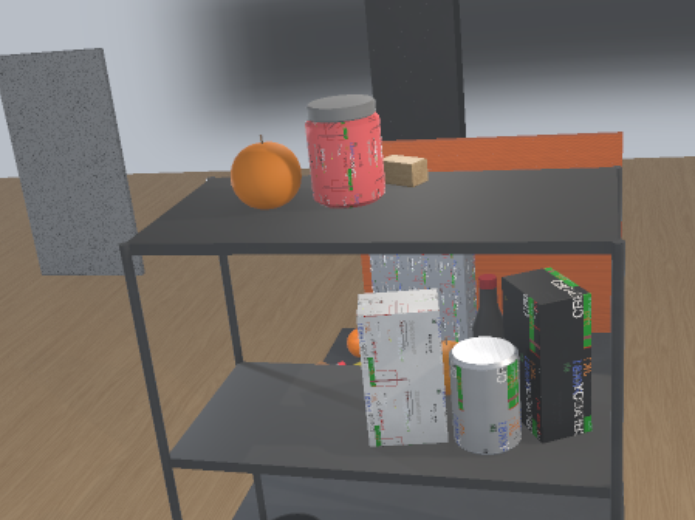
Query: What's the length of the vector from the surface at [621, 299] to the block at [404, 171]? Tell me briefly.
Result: Somewhere around 12.1 inches.
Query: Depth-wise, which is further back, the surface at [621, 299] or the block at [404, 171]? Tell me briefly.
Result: That's the block at [404, 171].
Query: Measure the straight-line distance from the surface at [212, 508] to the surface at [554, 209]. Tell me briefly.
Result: It comes to 84.5 inches.
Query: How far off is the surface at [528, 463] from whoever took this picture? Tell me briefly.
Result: Looks like 39.2 inches.
